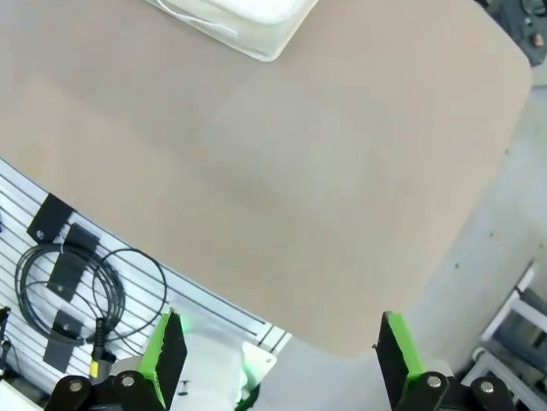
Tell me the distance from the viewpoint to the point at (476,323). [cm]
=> 162.4 cm, roughly.
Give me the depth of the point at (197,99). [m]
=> Approximately 0.435 m.
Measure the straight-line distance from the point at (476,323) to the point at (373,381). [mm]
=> Best guess: 636 mm.
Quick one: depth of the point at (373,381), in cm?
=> It's roughly 160.5 cm from the lens.
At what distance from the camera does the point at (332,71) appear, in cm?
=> 44.4 cm from the camera.
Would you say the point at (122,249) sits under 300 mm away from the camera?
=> No
